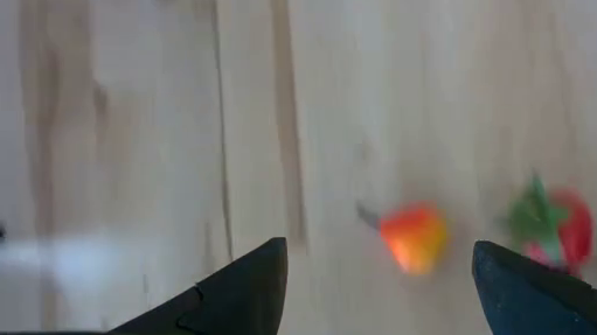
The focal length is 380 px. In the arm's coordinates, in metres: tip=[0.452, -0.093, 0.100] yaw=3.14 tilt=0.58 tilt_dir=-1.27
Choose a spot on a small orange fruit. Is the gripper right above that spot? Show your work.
Small orange fruit: pixel (414, 235)
Going straight down, the gripper lands at: (396, 258)
Offset right in the picture ≈ 0.008 m
Offset up in the picture ≈ 0.010 m
Picture right, in the arm's axes = (cos(yaw), sin(yaw)) = (cos(3.14), sin(3.14)) = (-1.000, 0.002)
Picture up, in the arm's axes = (-sin(yaw), cos(yaw)) = (-0.002, -1.000)
Move = offset right · picture right + offset up · picture up = 0.008 · (-1.000, 0.002) + 0.010 · (-0.002, -1.000) = (-0.008, -0.010) m
New position = tip + move = (0.452, -0.093) + (-0.008, -0.010) = (0.444, -0.103) m
Distance to move = √((-0.008)² + (-0.010)²) = 0.013 m
Lined up (within 0.02 m)? 0.013 < 0.02, so yes
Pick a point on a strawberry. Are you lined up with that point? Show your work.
Strawberry: pixel (550, 228)
Going straight down, the gripper lands at: (396, 258)
Offset right in the picture ≈ 0.061 m
Offset up in the picture ≈ 0.011 m
Picture right, in the arm's axes = (cos(yaw), sin(yaw)) = (cos(3.14), sin(3.14)) = (-1.000, 0.002)
Picture up, in the arm's axes = (-sin(yaw), cos(yaw)) = (-0.002, -1.000)
Move = offset right · picture right + offset up · picture up = 0.061 · (-1.000, 0.002) + 0.011 · (-0.002, -1.000) = (-0.061, -0.011) m
New position = tip + move = (0.452, -0.093) + (-0.061, -0.011) = (0.391, -0.104) m
Distance to move = √((-0.061)² + (-0.011)²) = 0.062 m
Lined up (within 0.02 m)? 0.062 ≥ 0.02, so no
